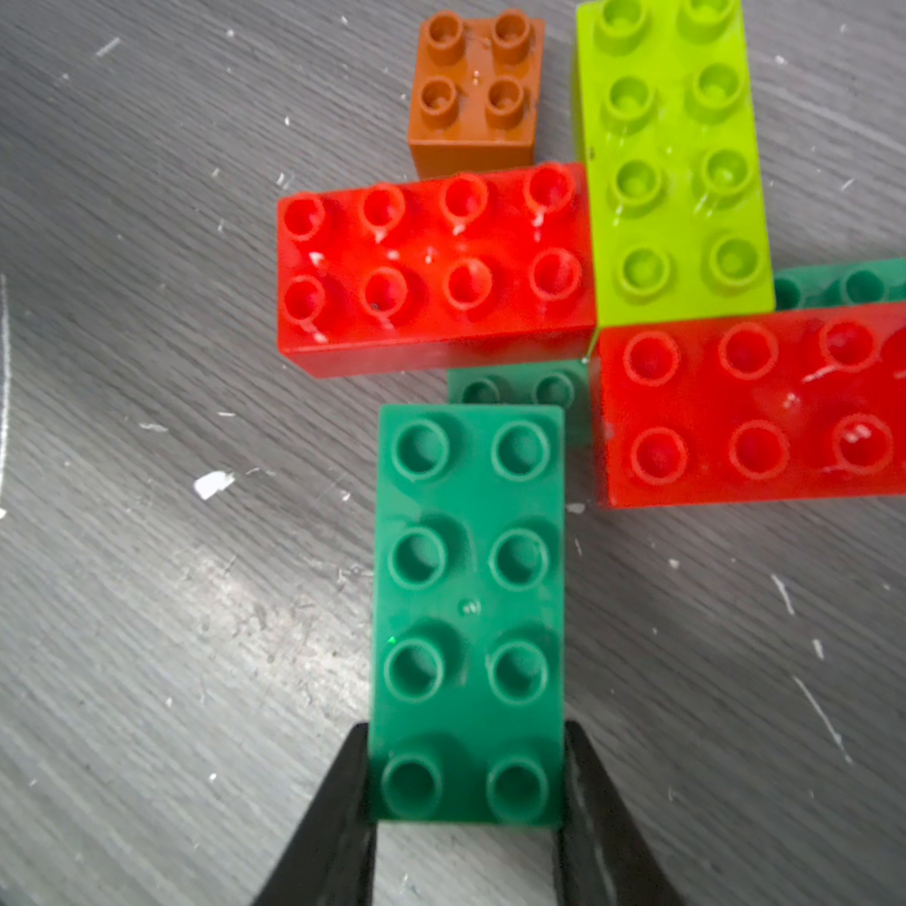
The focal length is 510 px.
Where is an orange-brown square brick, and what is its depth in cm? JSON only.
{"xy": [475, 86], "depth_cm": 11.9}
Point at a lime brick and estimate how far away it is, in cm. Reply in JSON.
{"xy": [673, 157], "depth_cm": 9.1}
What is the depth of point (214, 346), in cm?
14.7
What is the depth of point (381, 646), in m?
0.08
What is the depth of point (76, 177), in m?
0.16
